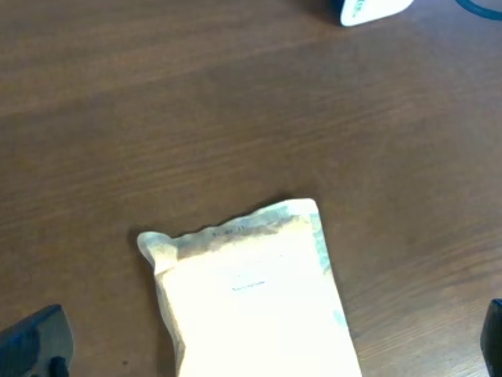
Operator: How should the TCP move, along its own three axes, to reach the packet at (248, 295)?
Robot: Left 0.9 inches; down 6.0 inches; forward 7.2 inches.
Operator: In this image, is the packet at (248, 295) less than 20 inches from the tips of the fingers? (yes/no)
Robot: Yes.
